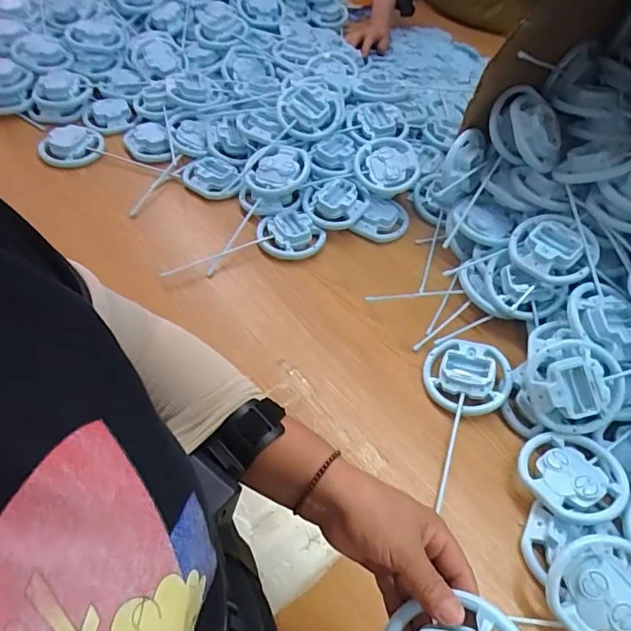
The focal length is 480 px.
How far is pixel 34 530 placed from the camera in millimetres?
146

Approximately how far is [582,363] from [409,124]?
546 millimetres

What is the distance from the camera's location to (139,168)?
85.4 cm

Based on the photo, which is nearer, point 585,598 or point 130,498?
point 130,498

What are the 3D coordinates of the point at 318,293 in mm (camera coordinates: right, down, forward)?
(4, -32, 703)

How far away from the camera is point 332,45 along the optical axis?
1037 mm

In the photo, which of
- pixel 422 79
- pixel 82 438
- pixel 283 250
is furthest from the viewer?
pixel 422 79

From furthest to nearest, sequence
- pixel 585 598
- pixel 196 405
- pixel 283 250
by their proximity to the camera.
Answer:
pixel 283 250
pixel 585 598
pixel 196 405

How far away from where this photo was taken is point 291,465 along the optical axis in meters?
0.350

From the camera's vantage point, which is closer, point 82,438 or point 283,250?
point 82,438

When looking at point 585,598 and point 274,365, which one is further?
point 274,365

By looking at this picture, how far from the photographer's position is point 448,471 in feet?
1.814

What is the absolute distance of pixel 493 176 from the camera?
0.701m

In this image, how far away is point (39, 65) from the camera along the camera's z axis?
92.1 cm

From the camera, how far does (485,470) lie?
1.819 ft

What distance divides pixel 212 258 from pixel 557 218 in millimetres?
481

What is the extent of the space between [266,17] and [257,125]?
0.420m

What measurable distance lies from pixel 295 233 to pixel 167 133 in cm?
33.4

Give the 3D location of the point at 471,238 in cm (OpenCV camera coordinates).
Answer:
(22.0, -10.8, 68.5)

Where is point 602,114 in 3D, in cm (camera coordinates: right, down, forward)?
(37.0, -26.0, 62.5)

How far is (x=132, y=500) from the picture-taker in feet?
0.549

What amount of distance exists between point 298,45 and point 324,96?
272 millimetres

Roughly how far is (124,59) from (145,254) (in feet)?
1.749
